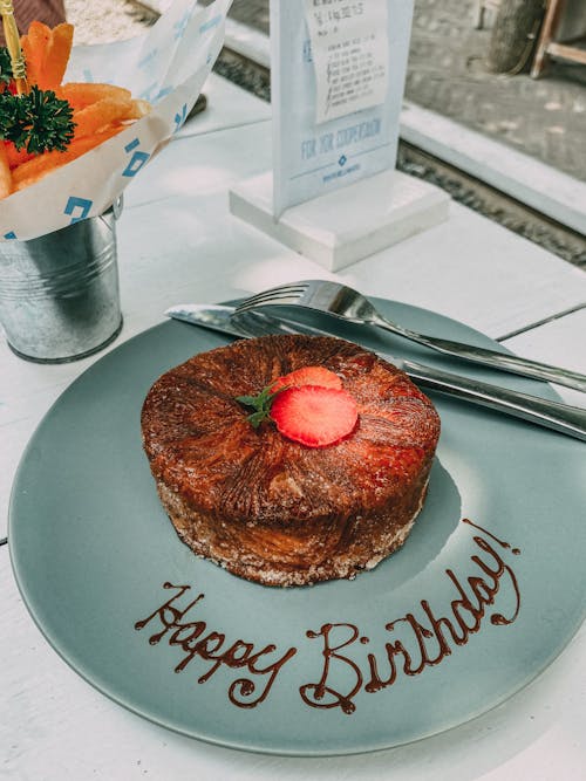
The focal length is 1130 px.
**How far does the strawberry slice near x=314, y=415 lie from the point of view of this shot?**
489mm, roughly.

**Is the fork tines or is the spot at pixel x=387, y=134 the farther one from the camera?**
Farther: the spot at pixel x=387, y=134

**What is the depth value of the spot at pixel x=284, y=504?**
Estimated at 457mm.

